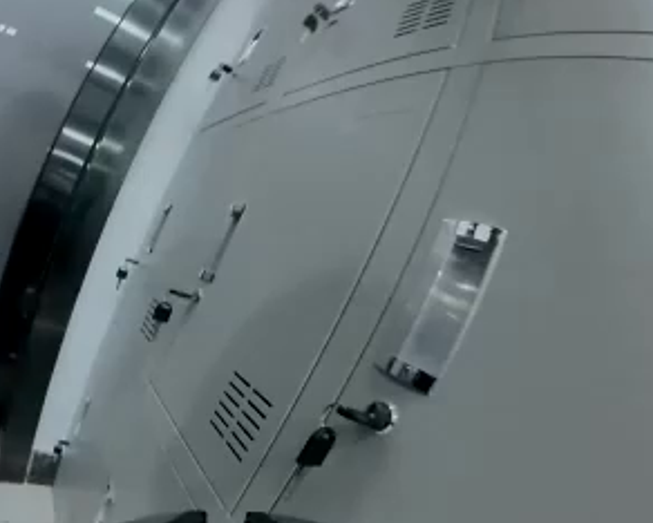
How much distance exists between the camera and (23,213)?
1.767 ft

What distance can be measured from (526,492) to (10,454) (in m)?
0.897

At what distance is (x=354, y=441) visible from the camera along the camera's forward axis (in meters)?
0.194

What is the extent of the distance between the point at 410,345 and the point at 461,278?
0.165 ft

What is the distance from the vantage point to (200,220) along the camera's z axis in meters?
0.492

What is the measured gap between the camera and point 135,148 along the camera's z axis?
24.62 inches

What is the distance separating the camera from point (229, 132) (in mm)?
563

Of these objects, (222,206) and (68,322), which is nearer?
(222,206)

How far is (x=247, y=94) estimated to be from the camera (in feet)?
1.920

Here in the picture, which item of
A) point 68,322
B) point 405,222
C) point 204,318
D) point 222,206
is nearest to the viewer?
point 405,222

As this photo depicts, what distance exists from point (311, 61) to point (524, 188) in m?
0.376

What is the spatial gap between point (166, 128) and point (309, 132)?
43.3cm

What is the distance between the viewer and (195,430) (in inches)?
11.34

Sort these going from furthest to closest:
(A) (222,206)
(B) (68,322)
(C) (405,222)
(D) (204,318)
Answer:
(B) (68,322) > (A) (222,206) > (D) (204,318) > (C) (405,222)

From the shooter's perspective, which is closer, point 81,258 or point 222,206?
point 222,206

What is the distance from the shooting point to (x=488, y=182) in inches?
8.98

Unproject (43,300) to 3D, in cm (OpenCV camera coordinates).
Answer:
(-54.7, 4.4, 51.8)

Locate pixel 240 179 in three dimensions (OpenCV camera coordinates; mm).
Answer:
(-111, -113, 457)

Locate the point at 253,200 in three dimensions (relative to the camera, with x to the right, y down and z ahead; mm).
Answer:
(-84, -75, 409)

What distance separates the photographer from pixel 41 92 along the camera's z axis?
58.4 centimetres

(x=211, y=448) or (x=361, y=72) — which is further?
(x=361, y=72)

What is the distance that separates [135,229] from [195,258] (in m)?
0.289

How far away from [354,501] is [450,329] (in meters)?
0.117
